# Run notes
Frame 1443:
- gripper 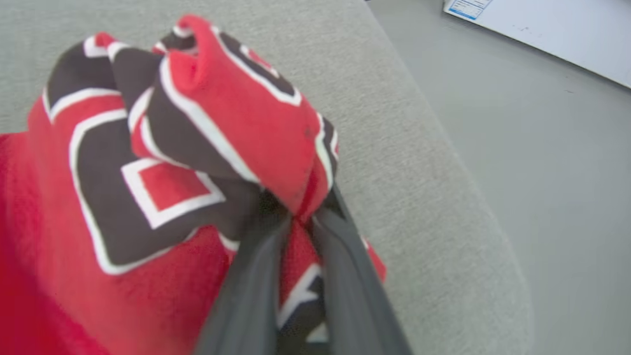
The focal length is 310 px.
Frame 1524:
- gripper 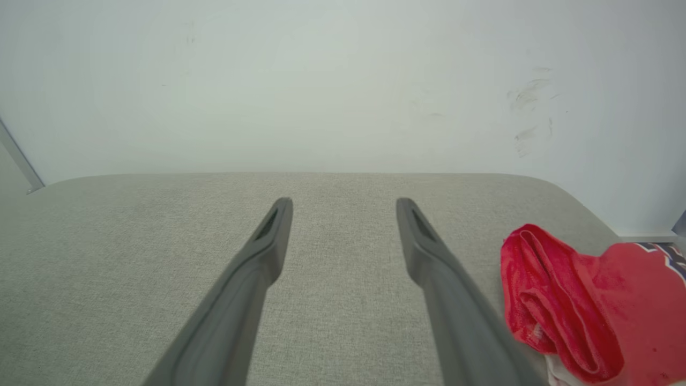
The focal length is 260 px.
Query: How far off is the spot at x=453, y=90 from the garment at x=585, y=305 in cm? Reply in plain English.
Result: 49.7cm or so.
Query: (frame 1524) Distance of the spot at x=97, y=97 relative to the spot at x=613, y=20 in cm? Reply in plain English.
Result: Best guess: 120.3cm.
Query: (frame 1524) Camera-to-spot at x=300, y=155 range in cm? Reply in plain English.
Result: The camera is 69.0cm from the spot at x=300, y=155.
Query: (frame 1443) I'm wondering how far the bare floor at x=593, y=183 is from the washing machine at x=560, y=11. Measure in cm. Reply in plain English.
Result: Roughly 35.4cm.
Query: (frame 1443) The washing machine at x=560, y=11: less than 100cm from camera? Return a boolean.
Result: true
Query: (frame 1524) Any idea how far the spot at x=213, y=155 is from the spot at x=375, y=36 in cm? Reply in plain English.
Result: About 50.9cm.
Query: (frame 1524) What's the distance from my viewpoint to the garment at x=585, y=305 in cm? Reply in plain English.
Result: 19.0cm.
